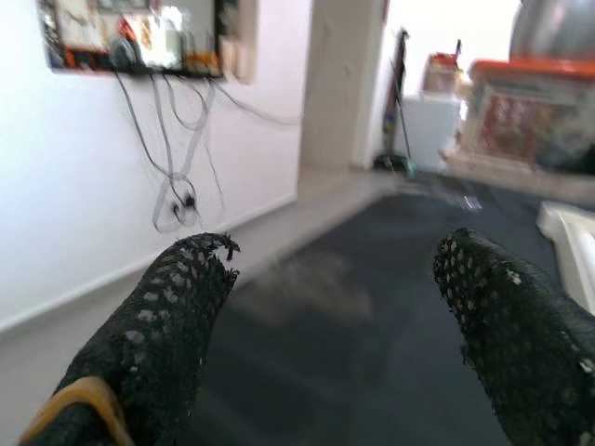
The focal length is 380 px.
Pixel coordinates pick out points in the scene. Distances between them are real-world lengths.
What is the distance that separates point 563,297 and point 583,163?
104.9 centimetres

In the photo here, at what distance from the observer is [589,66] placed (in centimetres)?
85.4

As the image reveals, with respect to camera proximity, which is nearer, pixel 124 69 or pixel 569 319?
pixel 569 319

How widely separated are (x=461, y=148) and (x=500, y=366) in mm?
1084

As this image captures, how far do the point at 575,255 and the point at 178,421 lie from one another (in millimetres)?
469

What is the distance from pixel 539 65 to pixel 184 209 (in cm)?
125.8

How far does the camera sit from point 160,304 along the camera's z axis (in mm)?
68

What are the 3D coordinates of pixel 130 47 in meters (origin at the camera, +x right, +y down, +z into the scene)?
(-0.511, -0.520, 1.142)

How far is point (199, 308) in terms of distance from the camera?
7.6 centimetres

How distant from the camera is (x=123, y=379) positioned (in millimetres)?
56

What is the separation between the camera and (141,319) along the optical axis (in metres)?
0.064

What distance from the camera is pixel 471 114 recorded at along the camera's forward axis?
1.027 meters

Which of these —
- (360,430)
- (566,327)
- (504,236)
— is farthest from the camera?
(504,236)

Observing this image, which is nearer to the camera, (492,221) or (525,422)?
(525,422)

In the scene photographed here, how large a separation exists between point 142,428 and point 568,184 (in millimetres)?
1067

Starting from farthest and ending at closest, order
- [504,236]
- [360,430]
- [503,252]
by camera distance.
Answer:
[504,236], [360,430], [503,252]

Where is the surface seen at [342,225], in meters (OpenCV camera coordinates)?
(0.056, 0.010, 0.468)

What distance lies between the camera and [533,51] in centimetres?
96.2

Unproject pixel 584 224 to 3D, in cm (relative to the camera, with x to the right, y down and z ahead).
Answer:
(36.2, 0.9, 46.9)

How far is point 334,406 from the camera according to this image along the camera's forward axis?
8.31 inches

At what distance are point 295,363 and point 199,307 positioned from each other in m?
0.181

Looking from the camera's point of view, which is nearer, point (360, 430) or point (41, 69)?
point (360, 430)

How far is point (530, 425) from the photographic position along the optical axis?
0.210ft
